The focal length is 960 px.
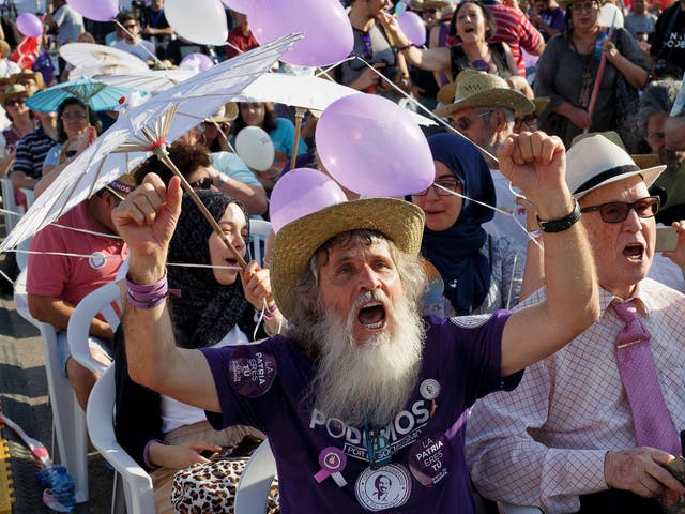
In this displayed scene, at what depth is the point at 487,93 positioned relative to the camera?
15.5ft

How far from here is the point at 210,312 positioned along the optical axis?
336 centimetres

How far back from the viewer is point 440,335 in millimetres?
2480

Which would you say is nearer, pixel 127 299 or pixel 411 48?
pixel 127 299

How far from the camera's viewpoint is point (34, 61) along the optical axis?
1245cm

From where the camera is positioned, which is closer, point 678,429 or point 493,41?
point 678,429

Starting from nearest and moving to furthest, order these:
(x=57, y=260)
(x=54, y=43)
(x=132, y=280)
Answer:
(x=132, y=280)
(x=57, y=260)
(x=54, y=43)

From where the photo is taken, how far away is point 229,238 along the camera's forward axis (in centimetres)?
344

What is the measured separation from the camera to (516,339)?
2.36 m

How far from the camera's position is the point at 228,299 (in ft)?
11.2

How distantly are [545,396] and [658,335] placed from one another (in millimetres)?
415

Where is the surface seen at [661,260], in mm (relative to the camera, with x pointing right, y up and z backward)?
(1209, -14, -3633)

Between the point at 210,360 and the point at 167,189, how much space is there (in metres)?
0.44

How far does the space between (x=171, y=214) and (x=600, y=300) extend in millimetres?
1306

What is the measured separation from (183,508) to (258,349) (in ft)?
1.99

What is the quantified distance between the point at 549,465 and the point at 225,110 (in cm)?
430

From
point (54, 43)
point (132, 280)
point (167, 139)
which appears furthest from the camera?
point (54, 43)

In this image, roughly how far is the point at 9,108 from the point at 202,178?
558 centimetres

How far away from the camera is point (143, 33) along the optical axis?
13727 millimetres

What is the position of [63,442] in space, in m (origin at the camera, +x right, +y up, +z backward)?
(-1.21, -0.81, -4.17)

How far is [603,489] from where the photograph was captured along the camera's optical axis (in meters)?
2.56

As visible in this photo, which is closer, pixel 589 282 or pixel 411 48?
pixel 589 282

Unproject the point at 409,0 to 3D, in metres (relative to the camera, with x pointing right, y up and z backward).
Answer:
(0.76, 2.90, -10.87)
